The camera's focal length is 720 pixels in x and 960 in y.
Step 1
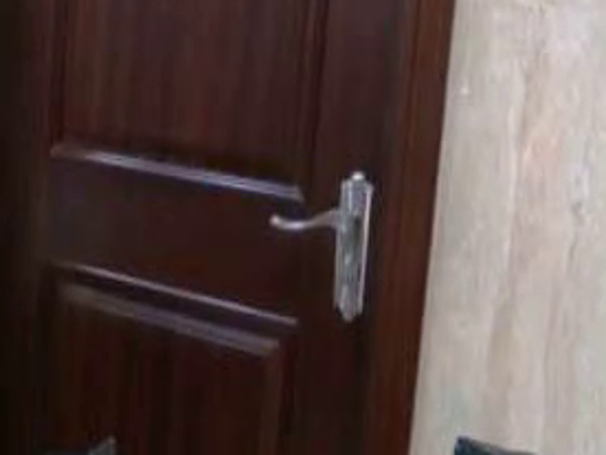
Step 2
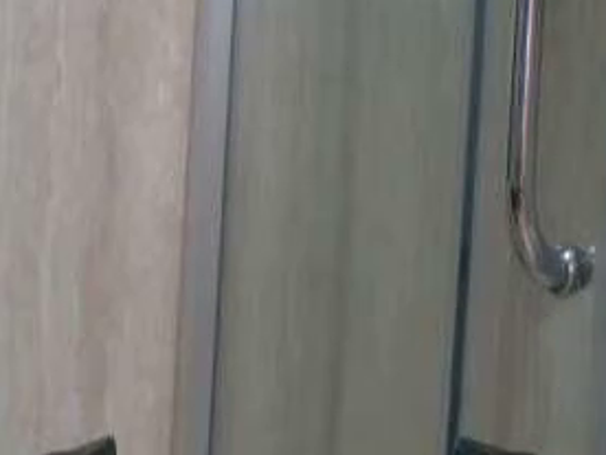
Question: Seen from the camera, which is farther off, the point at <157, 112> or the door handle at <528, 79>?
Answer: the point at <157, 112>

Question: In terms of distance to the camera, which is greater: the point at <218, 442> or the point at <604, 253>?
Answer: the point at <218, 442>

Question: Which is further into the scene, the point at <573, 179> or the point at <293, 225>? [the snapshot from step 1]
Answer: the point at <293, 225>

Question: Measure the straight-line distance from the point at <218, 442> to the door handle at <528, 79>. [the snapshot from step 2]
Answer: 44.4 cm

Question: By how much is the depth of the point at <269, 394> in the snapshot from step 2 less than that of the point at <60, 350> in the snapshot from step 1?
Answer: 51.7 cm

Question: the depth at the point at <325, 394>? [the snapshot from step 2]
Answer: 54.2 cm

